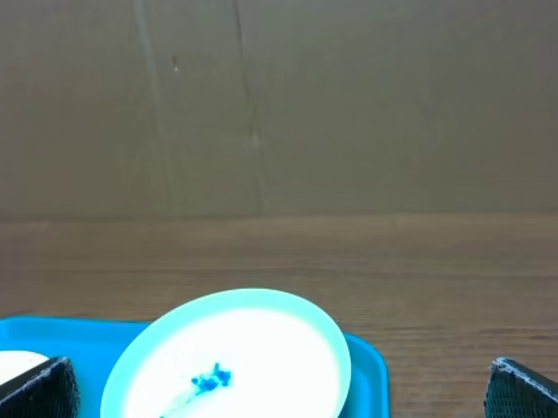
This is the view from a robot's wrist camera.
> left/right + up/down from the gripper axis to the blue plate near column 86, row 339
192mm to the left and 206mm down
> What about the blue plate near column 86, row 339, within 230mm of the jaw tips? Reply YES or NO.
NO
